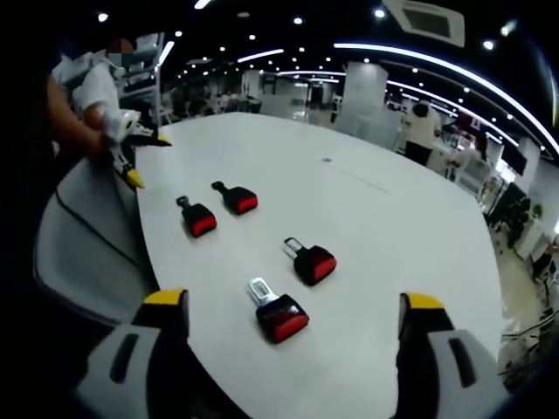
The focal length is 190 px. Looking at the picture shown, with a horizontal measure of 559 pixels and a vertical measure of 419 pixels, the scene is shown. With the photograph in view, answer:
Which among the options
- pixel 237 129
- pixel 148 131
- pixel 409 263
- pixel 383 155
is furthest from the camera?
pixel 237 129

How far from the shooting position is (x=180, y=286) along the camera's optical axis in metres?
0.222

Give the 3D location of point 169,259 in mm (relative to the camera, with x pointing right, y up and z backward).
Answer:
(-192, -76, -256)

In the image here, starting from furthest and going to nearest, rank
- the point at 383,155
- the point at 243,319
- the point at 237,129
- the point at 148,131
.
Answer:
the point at 237,129, the point at 383,155, the point at 148,131, the point at 243,319

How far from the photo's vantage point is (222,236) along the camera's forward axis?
0.312 meters

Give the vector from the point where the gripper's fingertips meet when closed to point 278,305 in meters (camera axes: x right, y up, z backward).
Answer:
(-0.013, -0.045, -0.070)

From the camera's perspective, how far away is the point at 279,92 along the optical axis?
16.372ft

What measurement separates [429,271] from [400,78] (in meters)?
6.426

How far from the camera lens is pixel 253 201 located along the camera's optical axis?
1.206 ft

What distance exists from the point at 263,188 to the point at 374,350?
1.328 feet

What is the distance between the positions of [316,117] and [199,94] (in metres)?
3.473

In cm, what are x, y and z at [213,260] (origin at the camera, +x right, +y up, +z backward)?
(-11.3, -7.4, -26.9)

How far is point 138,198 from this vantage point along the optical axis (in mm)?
383

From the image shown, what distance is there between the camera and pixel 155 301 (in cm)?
6.3

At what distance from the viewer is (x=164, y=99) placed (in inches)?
140.34

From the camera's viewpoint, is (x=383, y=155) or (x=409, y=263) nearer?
(x=409, y=263)

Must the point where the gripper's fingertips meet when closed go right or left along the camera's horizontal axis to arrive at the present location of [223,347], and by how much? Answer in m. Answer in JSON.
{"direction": "left", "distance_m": 0.077}

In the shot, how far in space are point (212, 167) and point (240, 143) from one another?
0.879ft

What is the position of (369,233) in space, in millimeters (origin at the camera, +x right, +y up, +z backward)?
(171, -41, -347)

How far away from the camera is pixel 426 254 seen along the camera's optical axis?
0.997ft

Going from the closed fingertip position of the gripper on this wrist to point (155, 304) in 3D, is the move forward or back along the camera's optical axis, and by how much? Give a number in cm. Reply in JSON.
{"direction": "back", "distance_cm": 6.4}

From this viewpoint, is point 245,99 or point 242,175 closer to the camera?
point 242,175

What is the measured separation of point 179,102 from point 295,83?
11.560ft

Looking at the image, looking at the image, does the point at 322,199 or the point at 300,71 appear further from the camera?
the point at 300,71

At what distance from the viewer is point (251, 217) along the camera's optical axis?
0.359 metres

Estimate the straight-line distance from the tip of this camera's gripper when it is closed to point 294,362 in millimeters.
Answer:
114

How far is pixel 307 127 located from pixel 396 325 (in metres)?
1.209
